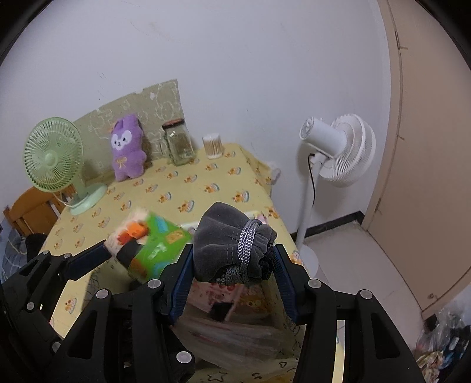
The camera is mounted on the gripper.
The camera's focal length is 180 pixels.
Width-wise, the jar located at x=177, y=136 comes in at 2.8 inches.
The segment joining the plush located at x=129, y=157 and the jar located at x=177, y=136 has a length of 6.9 inches.
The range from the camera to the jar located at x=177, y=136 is 19.6 inches.
